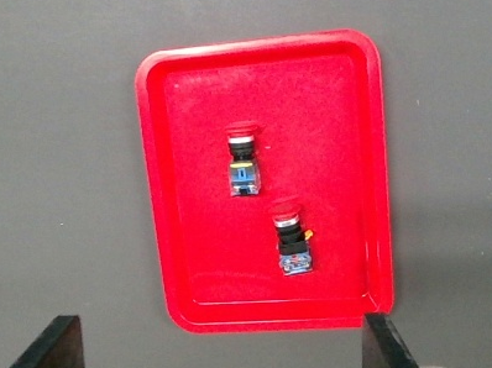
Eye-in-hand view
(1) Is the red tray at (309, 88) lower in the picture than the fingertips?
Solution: No.
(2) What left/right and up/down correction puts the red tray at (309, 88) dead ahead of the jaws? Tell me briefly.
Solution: About 70 millimetres to the right and 114 millimetres up.
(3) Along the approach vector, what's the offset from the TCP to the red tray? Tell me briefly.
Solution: Roughly 378 millimetres ahead of the tips.
